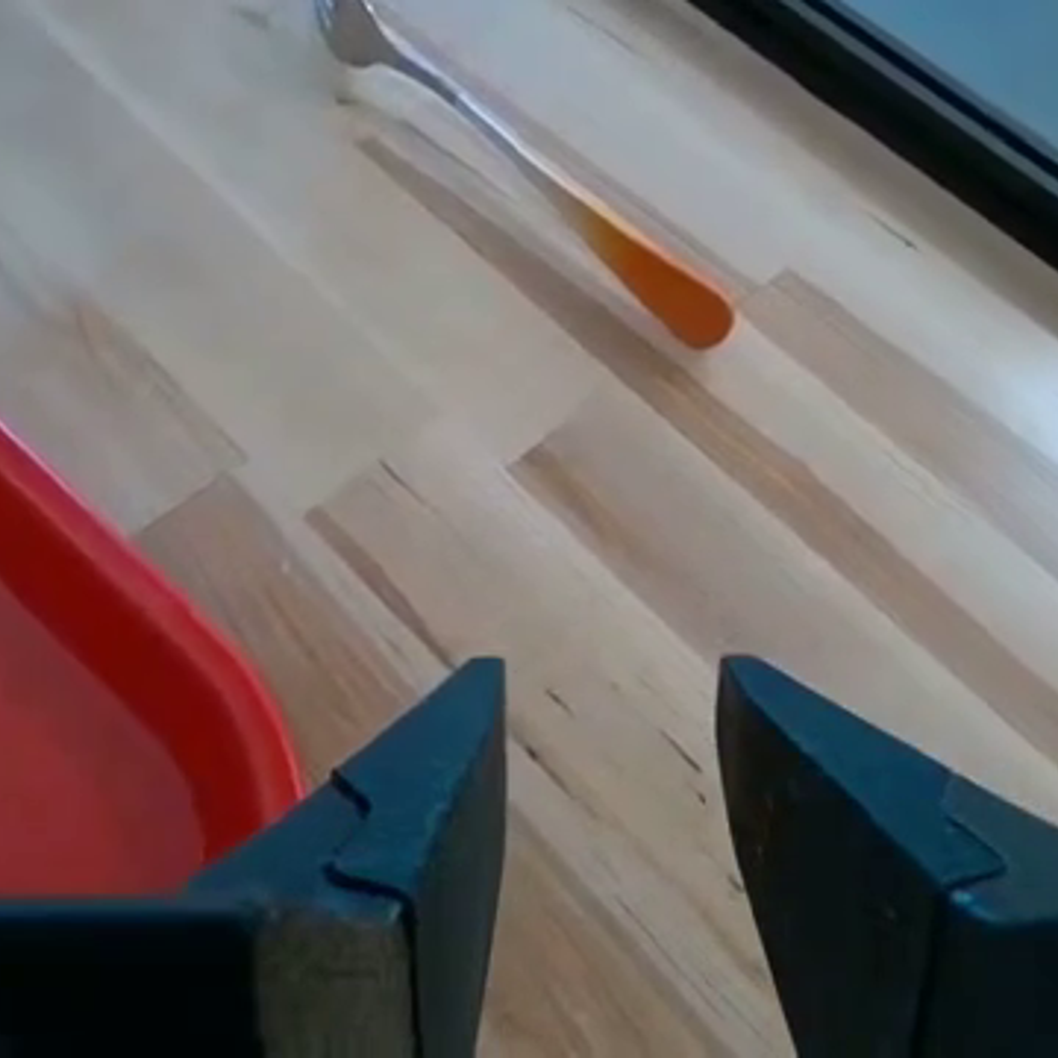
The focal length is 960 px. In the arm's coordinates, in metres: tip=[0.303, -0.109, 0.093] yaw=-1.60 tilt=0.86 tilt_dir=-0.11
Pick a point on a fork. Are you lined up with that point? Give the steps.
Fork: pixel (671, 289)
Where the gripper would land if lowered vertically: (540, 859)
Gap right in the image ~ 0.035 m
Gap up in the image ~ 0.149 m
Image right, in the arm's axes = (cos(yaw), sin(yaw)) = (cos(-1.60), sin(-1.60)) = (-0.029, -1.000)
Image up, in the arm's axes = (-sin(yaw), cos(yaw)) = (1.000, -0.029)
Move = gap right * image right + gap up * image up = 0.035 * (-0.029, -1.000) + 0.149 * (1.000, -0.029) = (0.148, -0.039) m
Target = tip + move = (0.303, -0.109) + (0.148, -0.039) = (0.451, -0.148) m
Distance to move = sqrt(0.148**2 + (-0.039)**2) = 0.153 m
Lined up (within 0.02 m)? 0.153 >= 0.02, so no
